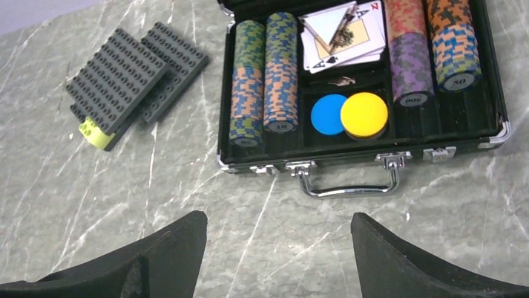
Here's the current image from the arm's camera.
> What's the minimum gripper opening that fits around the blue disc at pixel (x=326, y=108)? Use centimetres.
It measures about 3.4 centimetres.
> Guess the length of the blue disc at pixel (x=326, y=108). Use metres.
About 0.049 metres, I think.
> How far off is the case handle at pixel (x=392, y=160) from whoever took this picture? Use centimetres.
It's about 31.4 centimetres away.
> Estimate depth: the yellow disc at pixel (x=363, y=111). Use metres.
Depth: 0.349 metres.
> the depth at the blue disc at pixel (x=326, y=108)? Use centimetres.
Maybe 37.4 centimetres.
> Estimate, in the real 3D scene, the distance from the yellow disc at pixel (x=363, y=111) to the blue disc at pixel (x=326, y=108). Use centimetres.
Close to 4.6 centimetres.
